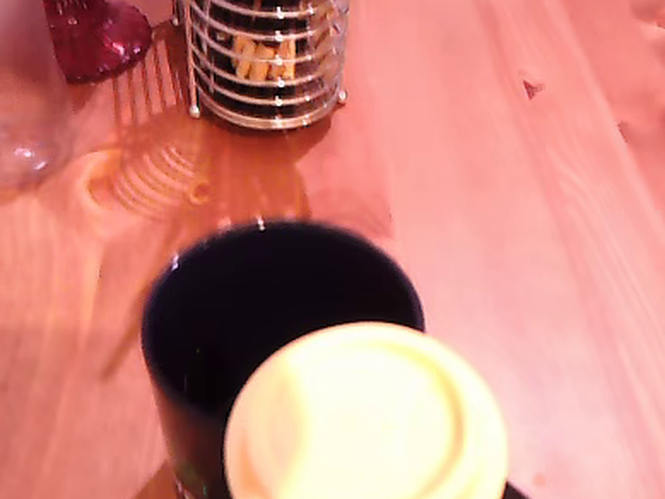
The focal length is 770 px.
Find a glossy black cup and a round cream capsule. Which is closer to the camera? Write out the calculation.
Glossy black cup: pixel (228, 311), depth ≈ 25.7 cm
Round cream capsule: pixel (364, 455), depth ≈ 9.4 cm
Comparison: 9.4 < 25.7
Closer: round cream capsule
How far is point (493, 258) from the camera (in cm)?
37.9
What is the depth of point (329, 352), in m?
0.102
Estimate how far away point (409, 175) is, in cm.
41.4
